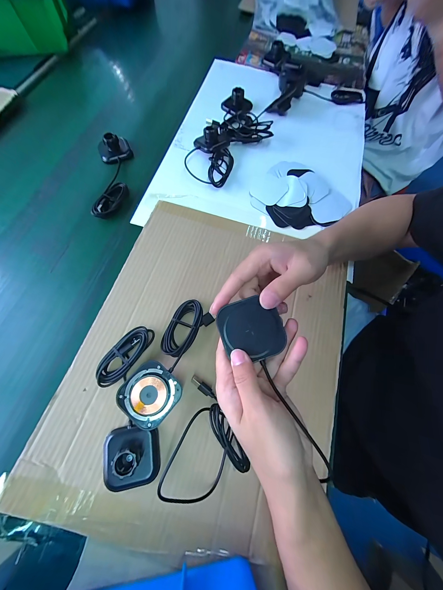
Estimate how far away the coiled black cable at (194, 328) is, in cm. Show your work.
Endpoints: (212, 317), (168, 370)
Physical size ≈ 9.4 cm
Size in the image = sqrt((212 - 168)^2 + (370 - 317)^2) = 69 px
Focal length ≈ 210 px
Depth = focal length * physical size / size in the image = 210 * 9.4 / 69 = 28.6 cm
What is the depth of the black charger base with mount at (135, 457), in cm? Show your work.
Endpoints: (129, 423), (129, 489)
Physical size ≈ 7.1 cm
Size in the image = 489 - 423 = 66 px
Depth = focal length * physical size / size in the image = 210 * 7.1 / 66 = 22.6 cm
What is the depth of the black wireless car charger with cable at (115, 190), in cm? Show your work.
Endpoints: (116, 134), (107, 218)
Physical size ≈ 15.4 cm
Size in the image = sqrt((116 - 107)^2 + (218 - 134)^2) = 84 px
Depth = focal length * physical size / size in the image = 210 * 15.4 / 84 = 38.5 cm
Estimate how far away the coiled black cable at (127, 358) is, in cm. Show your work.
Endpoints: (144, 326), (100, 387)
Physical size ≈ 9.5 cm
Size in the image = sqrt((144 - 100)^2 + (387 - 326)^2) = 75 px
Depth = focal length * physical size / size in the image = 210 * 9.5 / 75 = 26.6 cm
